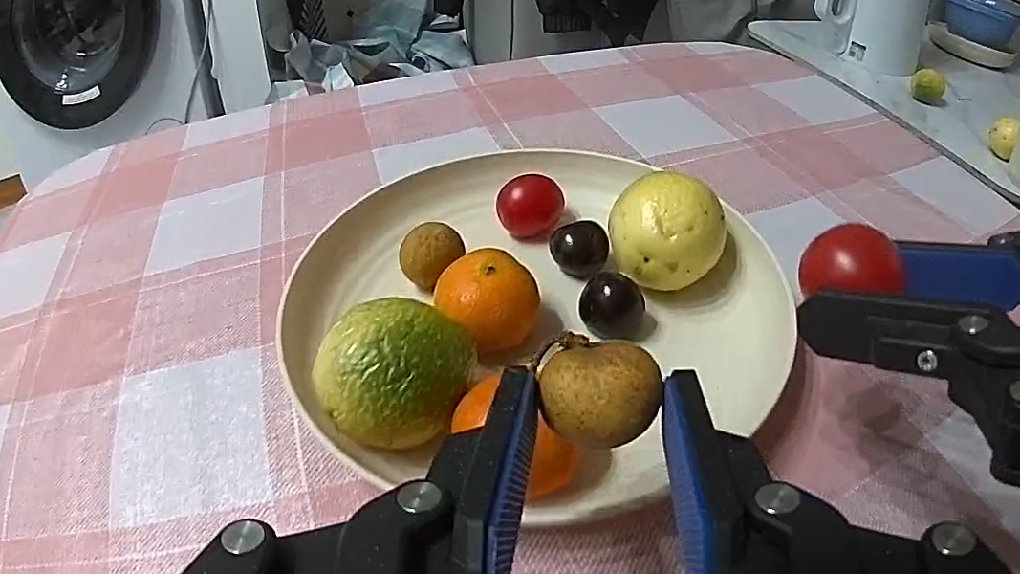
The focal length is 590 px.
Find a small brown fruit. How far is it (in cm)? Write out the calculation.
Position in the image: (431, 248)
Edge pixels: (406, 277), (450, 227)
Size in the image = √((450 − 406)² + (277 − 227)²) = 67 px
Physical size ≈ 2.7 cm
Distance = focal length × physical size ÷ size in the image = 590 × 2.7 ÷ 67 = 23.8 cm
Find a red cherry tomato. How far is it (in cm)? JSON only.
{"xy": [851, 256], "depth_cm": 14.5}
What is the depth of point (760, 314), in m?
0.221
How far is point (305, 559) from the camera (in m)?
0.069
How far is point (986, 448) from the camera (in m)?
0.183
